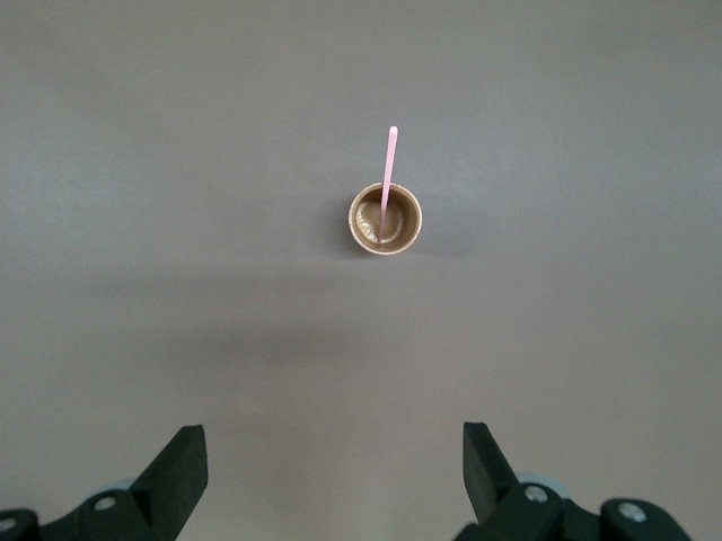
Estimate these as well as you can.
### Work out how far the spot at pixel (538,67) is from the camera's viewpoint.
Approximately 58.4 cm

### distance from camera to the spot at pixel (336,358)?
Approximately 62.9 cm

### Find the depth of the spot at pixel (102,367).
Approximately 62.6 cm

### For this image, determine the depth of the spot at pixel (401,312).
Approximately 62.2 cm

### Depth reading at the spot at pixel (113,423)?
Approximately 63.6 cm

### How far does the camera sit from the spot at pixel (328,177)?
Approximately 60.0 cm

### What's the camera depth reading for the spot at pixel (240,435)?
Approximately 64.0 cm

